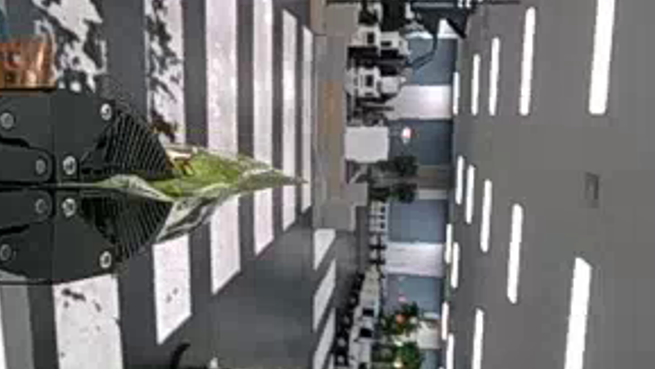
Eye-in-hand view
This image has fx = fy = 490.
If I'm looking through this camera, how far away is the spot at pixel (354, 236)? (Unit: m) about 12.24 meters
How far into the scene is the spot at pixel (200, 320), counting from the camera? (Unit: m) about 3.11 meters
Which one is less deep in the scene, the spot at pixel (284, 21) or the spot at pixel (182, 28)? the spot at pixel (182, 28)
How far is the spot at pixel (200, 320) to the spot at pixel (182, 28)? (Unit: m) about 1.78 meters
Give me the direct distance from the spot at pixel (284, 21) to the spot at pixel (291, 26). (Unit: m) about 0.29 meters
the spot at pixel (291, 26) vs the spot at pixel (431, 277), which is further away the spot at pixel (431, 277)
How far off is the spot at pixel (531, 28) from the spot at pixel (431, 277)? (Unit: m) about 9.84 meters
